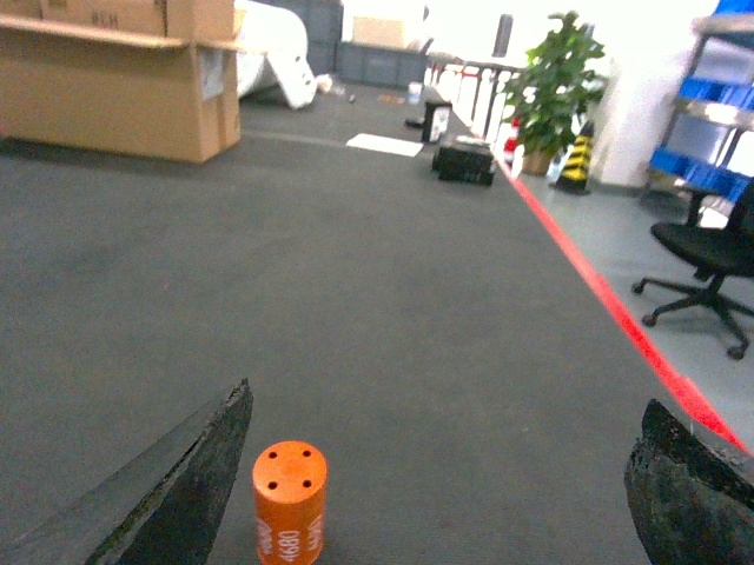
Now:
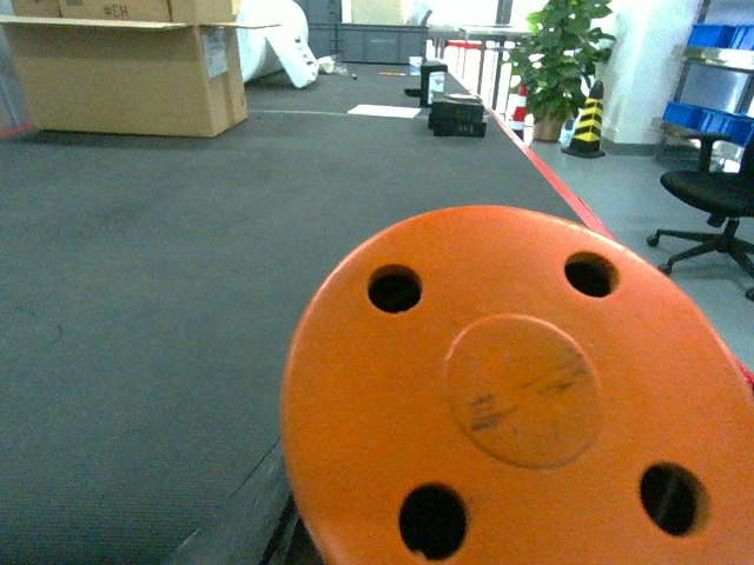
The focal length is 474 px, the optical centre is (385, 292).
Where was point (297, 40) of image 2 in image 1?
[296, 59]
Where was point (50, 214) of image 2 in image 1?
[2, 257]
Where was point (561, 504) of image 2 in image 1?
out of view
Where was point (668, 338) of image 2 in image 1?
out of view
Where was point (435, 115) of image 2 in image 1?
[442, 161]
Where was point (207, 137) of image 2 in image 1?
[196, 163]
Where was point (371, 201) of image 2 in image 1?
[375, 264]
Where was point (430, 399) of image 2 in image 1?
out of view
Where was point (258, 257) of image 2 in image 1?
[247, 337]
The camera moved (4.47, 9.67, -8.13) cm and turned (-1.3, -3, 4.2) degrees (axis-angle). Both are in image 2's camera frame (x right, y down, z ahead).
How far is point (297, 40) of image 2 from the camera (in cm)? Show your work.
Same point in image 1: (296, 59)
Lens distortion: small
With the camera's turn undone = (296, 59) rotated by (1.3, 3, -4.2) degrees = (303, 54)
Disparity in y = 54 - 40 = 14 px
Pixels from centre = 54 - 292 = -238 px
Depth = (focal length * move down - pixels from centre * move ahead) / disparity = (474 * 9.67 - (-238) * (-8.13)) / 14 = (4583.58 - 1934.94) / 14 = 2648.64 / 14 = 189.2 cm
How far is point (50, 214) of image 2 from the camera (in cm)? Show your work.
Same point in image 1: (2, 257)
Lens distortion: small
With the camera's turn undone = (2, 257) rotated by (1.3, 3, -4.2) degrees = (39, 274)
Disparity in y = 274 - 214 = 60 px
Pixels from centre = 274 - 292 = -18 px
Depth = (focal length * move down - pixels from centre * move ahead) / disparity = (474 * 9.67 - (-18) * (-8.13)) / 60 = (4583.58 - 146.34) / 60 = 4437.24 / 60 = 74.0 cm
